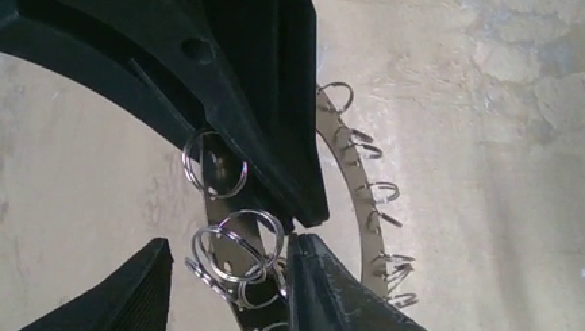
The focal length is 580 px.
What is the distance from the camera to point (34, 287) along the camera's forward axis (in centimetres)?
54.6

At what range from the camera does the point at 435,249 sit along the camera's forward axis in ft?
1.147

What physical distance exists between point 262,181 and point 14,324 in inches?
18.43

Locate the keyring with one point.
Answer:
[350,174]

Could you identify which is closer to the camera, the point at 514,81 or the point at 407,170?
the point at 514,81

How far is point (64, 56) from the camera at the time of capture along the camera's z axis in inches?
6.13

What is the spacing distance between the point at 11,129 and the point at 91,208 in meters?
0.190

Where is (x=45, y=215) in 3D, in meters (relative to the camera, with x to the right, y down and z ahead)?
(-0.245, 0.049, 0.563)

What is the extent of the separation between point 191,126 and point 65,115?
18.15 inches

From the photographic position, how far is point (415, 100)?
380 mm

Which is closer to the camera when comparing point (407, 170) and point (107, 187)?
point (407, 170)

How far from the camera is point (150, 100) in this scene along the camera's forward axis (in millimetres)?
172

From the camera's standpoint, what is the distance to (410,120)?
1.241 ft

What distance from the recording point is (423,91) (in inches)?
14.90

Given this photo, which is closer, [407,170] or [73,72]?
[73,72]

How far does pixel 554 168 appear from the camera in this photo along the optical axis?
0.326 meters

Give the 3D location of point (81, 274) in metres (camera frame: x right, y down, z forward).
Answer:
(-0.190, 0.098, 0.516)

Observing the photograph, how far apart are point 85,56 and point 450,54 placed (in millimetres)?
273
